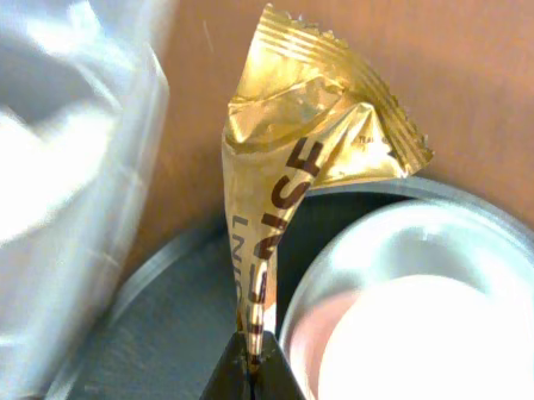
How far past the fingertips, in the pointing direction, is the round black tray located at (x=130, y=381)? Report lengths in centimeters. Leave out the unit.
Answer: 6.8
Would the gripper have to move left or right to meet the round black tray?
Answer: left
